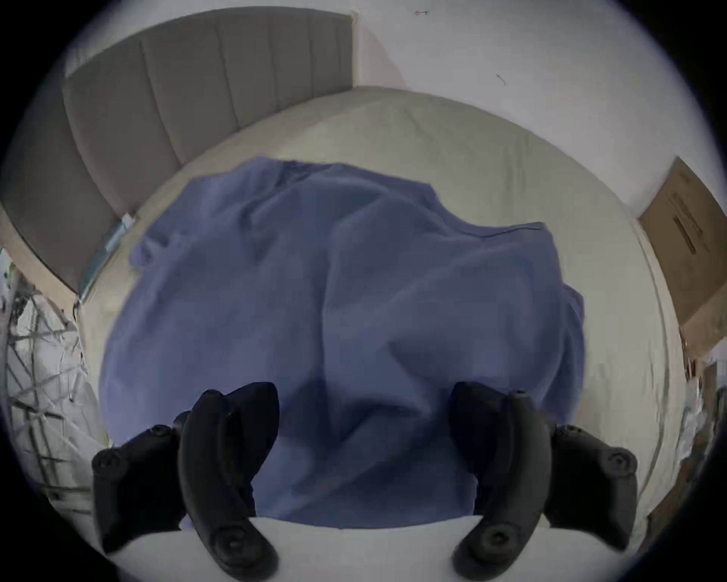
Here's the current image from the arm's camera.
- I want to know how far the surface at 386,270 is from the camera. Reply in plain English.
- 16.6 cm.
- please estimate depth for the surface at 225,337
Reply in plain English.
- That's 15.1 cm.
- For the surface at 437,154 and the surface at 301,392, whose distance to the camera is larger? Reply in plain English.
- It's the surface at 437,154.
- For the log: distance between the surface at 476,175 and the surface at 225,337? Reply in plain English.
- I'd say 32.4 cm.
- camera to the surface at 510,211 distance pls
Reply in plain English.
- Roughly 19.2 cm.
